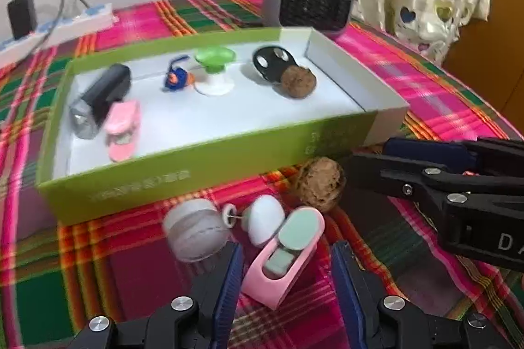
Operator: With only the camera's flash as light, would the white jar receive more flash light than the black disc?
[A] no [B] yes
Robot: [B]
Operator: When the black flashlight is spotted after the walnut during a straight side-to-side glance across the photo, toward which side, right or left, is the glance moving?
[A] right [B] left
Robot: [B]
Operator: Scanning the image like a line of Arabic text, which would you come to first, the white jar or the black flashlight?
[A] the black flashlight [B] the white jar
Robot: [B]
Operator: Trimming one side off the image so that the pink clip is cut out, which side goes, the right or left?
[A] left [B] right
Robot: [A]
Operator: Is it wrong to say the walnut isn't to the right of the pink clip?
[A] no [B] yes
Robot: [B]
